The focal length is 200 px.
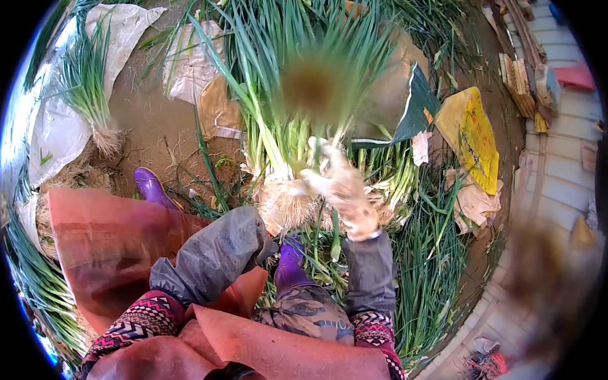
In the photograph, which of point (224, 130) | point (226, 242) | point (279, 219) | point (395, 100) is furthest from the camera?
point (224, 130)

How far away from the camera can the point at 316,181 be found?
331 mm

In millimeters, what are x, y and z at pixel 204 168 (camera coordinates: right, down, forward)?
(-314, -65, 578)

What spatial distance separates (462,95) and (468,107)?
92mm

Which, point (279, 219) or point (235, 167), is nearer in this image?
point (279, 219)

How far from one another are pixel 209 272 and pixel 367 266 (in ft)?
0.879

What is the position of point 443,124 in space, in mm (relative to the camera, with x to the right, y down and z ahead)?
(619, -283, 694)

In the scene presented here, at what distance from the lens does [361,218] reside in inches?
12.23

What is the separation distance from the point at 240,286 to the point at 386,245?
0.366 meters

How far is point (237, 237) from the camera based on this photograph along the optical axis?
0.303m

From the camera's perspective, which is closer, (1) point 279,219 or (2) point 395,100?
(1) point 279,219

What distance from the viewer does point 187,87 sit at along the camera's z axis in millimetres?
506

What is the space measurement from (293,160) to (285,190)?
6.9 cm

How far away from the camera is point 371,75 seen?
45.4cm

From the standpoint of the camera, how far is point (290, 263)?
56.1 centimetres

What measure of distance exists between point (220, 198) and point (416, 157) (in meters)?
0.601

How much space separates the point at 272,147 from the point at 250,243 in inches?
7.08

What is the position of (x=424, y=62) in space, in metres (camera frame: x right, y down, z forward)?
(0.514, -0.537, 0.606)

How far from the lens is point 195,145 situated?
56.2 centimetres

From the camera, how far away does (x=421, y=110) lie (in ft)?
1.564

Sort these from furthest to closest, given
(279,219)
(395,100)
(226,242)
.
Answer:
(395,100) > (279,219) > (226,242)

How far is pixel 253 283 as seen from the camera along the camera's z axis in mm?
469
